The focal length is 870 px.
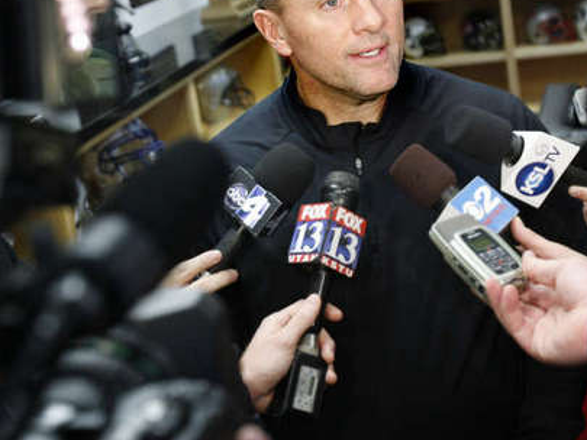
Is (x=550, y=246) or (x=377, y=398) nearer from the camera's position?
(x=550, y=246)

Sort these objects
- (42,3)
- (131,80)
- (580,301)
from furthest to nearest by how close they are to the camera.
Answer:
(131,80) → (580,301) → (42,3)

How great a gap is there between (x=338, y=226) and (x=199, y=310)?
28.2 inches

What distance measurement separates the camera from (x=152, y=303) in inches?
29.0

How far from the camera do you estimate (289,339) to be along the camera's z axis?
1.34m

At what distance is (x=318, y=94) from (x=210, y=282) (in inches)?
19.3

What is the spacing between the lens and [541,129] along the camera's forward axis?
1.76 metres

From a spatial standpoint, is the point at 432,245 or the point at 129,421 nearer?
the point at 129,421

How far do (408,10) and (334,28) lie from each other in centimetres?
375

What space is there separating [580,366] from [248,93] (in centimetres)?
272

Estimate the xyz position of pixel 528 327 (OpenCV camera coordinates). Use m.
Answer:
(0.35, 0.16, 1.30)

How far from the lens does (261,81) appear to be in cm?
428

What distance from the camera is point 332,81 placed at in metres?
1.70

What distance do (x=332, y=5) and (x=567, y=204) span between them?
0.61 metres

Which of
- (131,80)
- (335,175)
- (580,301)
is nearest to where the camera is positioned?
(580,301)

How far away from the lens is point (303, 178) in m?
1.49

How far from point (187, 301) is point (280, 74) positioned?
3.69 metres

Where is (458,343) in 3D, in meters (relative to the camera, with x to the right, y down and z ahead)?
(0.30, 0.23, 1.59)

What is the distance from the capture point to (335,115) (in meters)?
1.74

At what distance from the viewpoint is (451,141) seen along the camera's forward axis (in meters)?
1.46

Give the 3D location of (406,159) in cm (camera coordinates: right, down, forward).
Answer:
(19, -10, 148)

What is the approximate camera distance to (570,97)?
2395mm

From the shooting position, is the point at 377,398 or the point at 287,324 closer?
the point at 287,324
